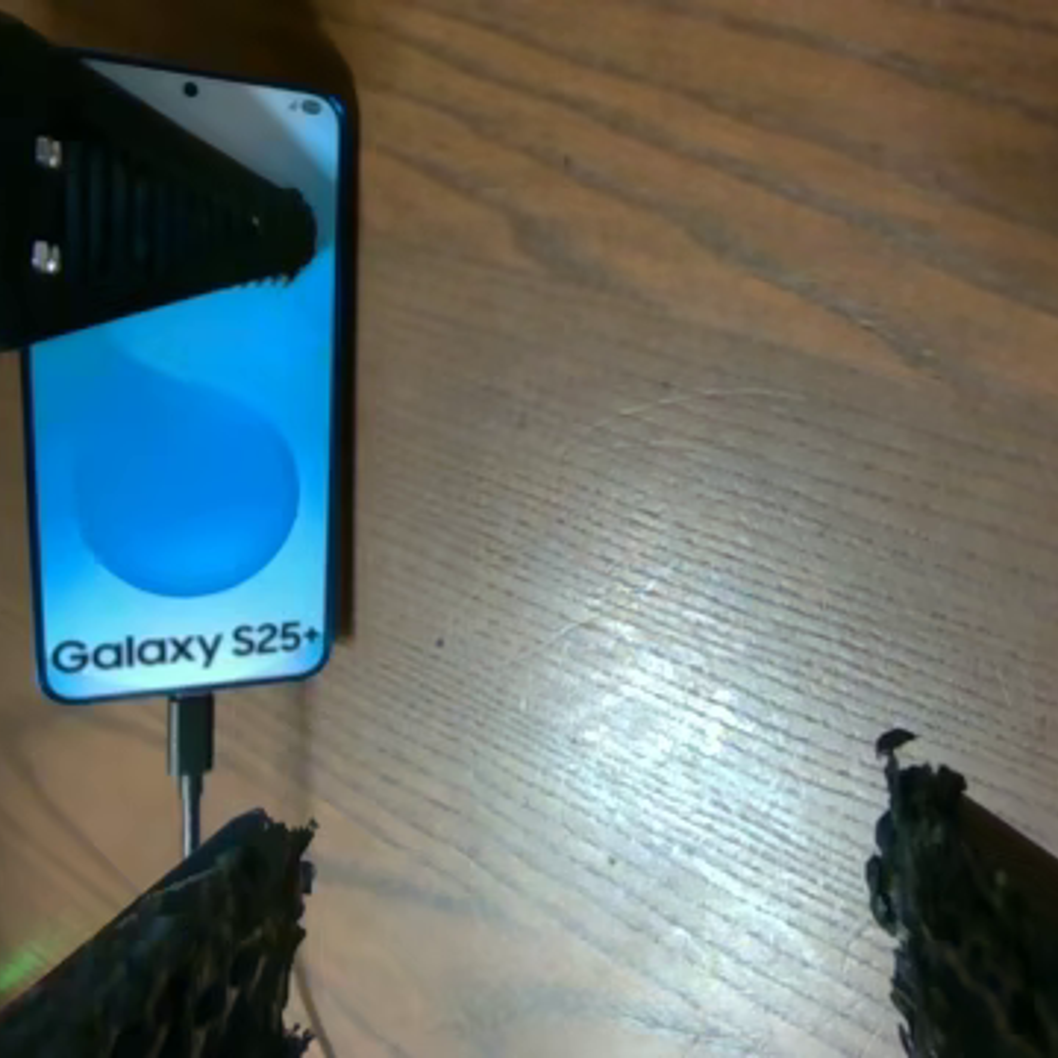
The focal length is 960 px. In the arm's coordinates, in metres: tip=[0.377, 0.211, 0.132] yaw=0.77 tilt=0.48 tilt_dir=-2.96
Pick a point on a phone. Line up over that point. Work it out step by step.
Phone: pixel (186, 471)
Going straight down, the gripper lands at: (798, 581)
Offset right in the image ≈ -0.147 m
Offset up in the image ≈ 0.022 m
Image right, in the arm's axes = (cos(yaw), sin(yaw)) = (cos(0.77), sin(0.77)) = (0.718, 0.696)
Image up, in the arm's axes = (-sin(yaw), cos(yaw)) = (-0.696, 0.718)
Move = offset right · image right + offset up · image up = -0.147 · (0.718, 0.696) + 0.022 · (-0.696, 0.718) = (-0.121, -0.087) m
Target = tip + move = (0.377, 0.211) + (-0.121, -0.087) = (0.256, 0.124) m
Length of the move = √((-0.121)² + (-0.087)²) = 0.149 m
Lined up already (within 0.02 m)? 0.149 ≥ 0.02, so no
